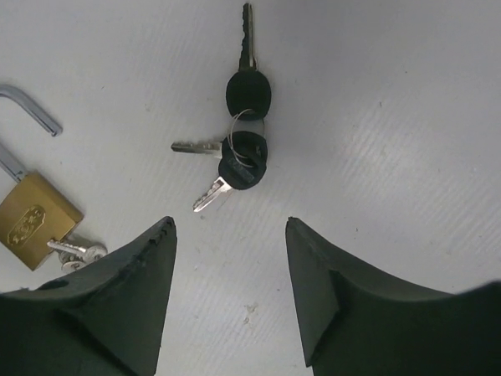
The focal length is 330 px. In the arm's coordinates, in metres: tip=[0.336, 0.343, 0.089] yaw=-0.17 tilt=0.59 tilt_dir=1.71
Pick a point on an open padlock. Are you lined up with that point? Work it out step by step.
Open padlock: at (26, 210)
Going straight down, the gripper lands at: (251, 185)
Offset right in the image ≈ -0.166 m
Offset up in the image ≈ -0.030 m
Image right, in the arm's axes = (cos(yaw), sin(yaw)) = (cos(-0.17), sin(-0.17)) = (0.986, -0.169)
Image up, in the arm's axes = (-sin(yaw), cos(yaw)) = (0.169, 0.986)
Move = offset right × image right + offset up × image up = -0.166 × (0.986, -0.169) + (-0.030) × (0.169, 0.986) = (-0.169, -0.002) m
Goal = tip + move = (0.336, 0.343) + (-0.169, -0.002) = (0.167, 0.341) m
Distance to move = √((-0.169)² + (-0.002)²) = 0.169 m
Lined up (within 0.02 m)? 0.169 ≥ 0.02, so no
